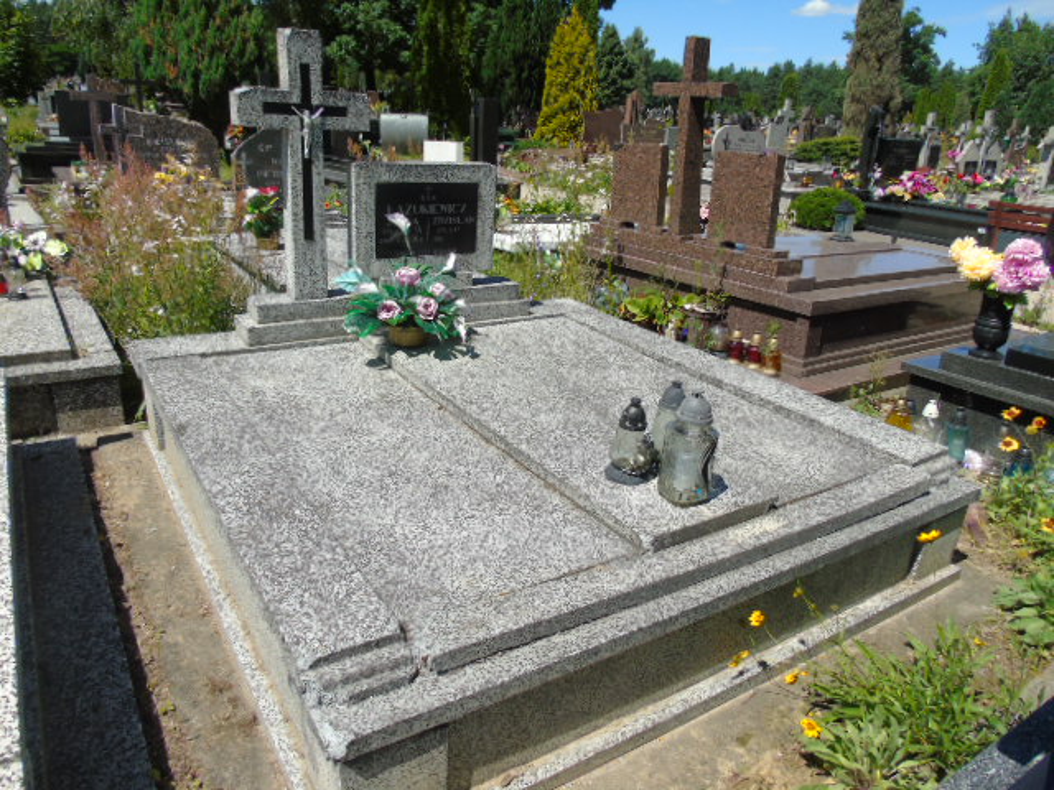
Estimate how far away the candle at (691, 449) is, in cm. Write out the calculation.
Edges: (694, 392), (683, 507)
True size ≈ 31.1 cm
Size in the image = √((694 - 683)² + (507 - 392)²) = 116 px
Focal length ≈ 760 px
Distance from the camera = focal length × true size / size in the image = 760 × 31.1 / 116 = 203.8 cm
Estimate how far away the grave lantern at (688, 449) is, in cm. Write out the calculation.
Edges: (693, 393), (684, 507)
True size ≈ 30.9 cm
Size in the image = √((693 - 684)² + (507 - 393)²) = 114 px
Distance from the camera = focal length × true size / size in the image = 760 × 30.9 / 114 = 206.0 cm
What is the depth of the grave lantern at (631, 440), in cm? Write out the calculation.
Edges: (640, 398), (622, 484)
True size ≈ 25.4 cm
Size in the image = √((640 - 622)² + (484 - 398)²) = 88 px
Distance from the camera = focal length × true size / size in the image = 760 × 25.4 / 88 = 219.4 cm
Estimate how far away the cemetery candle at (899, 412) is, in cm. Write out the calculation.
Edges: (900, 396), (900, 429)
True size ≈ 14.7 cm
Size in the image = 429 - 396 = 33 px
Distance from the camera = focal length × true size / size in the image = 760 × 14.7 / 33 = 338.5 cm
